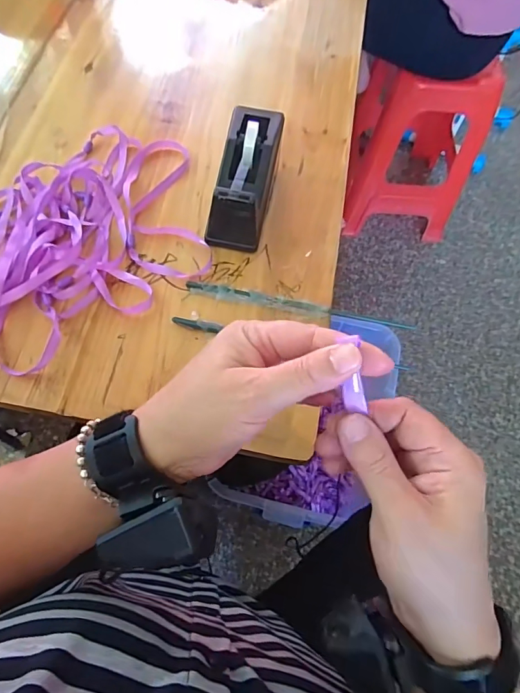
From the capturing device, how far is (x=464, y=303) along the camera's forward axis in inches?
56.06

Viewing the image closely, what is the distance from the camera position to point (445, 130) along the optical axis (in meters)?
1.636

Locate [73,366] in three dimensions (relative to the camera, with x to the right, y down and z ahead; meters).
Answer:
(-0.187, 0.022, 0.405)

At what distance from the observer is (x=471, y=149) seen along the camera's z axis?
1298 mm

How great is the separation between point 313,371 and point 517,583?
1138mm

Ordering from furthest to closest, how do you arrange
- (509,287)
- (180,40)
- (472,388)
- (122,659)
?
(509,287) > (472,388) > (180,40) > (122,659)

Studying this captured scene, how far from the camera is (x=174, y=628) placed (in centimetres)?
24.7

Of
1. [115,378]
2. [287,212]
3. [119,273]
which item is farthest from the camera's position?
[287,212]

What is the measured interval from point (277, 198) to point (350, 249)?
40.00 inches

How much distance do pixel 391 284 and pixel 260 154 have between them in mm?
1058

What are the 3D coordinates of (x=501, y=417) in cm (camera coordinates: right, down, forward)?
(65.6, 20.9, 123.4)

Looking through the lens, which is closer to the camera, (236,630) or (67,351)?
(236,630)

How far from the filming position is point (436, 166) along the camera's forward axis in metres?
1.705

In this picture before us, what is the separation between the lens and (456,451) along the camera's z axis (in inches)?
8.83

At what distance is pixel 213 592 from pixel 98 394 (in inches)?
8.28

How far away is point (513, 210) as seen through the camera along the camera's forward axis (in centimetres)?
166.6

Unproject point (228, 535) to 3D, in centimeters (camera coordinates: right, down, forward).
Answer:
(-8.5, 47.1, 100.4)

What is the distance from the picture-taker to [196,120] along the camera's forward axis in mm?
597

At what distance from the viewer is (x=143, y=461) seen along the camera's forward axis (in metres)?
0.219

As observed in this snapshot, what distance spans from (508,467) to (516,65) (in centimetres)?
161.6

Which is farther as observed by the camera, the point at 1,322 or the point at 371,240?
the point at 371,240

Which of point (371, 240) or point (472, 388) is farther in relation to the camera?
point (371, 240)

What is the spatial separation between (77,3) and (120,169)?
0.423 metres
